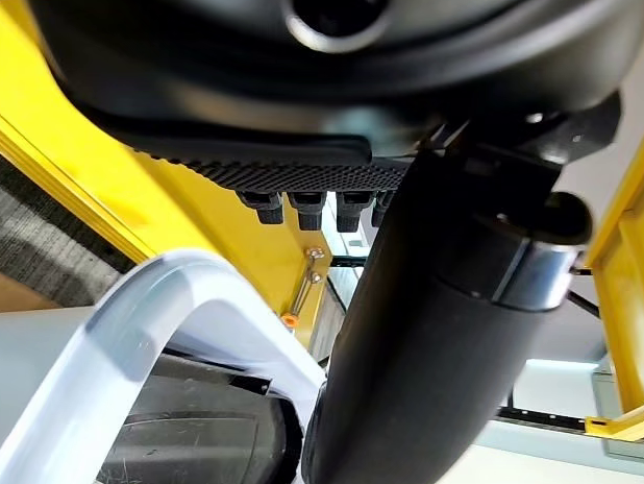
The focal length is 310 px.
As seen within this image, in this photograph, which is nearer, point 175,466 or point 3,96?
point 175,466

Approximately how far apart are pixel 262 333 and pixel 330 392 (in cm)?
16.0

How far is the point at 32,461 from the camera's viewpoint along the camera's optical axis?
0.107 m

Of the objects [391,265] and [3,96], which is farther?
[3,96]

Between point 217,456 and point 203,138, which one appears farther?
point 217,456

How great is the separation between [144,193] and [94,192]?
6.5 cm

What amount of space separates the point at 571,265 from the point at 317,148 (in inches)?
1.87

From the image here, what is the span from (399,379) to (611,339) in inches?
34.81

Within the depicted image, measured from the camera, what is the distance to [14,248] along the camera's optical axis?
18.41 inches

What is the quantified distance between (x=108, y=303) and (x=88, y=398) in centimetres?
3.7

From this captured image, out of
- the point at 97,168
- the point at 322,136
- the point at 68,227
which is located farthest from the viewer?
the point at 68,227

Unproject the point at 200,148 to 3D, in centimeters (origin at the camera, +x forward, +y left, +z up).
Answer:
(6.7, 2.5, 1.9)

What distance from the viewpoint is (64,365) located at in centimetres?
12.0

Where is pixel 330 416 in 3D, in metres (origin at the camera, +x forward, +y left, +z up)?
(0.084, -0.003, -0.047)

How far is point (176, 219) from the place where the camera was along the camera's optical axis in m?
0.509

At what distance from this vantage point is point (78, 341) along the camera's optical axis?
124mm

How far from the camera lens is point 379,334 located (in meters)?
0.065

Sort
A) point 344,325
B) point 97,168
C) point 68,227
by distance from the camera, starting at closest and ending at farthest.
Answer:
1. point 344,325
2. point 97,168
3. point 68,227

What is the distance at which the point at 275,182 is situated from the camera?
0.296 ft

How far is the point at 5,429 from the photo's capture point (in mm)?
152

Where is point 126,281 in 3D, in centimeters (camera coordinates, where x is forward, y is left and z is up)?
(14.4, 8.7, -1.8)

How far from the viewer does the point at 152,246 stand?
0.475 meters
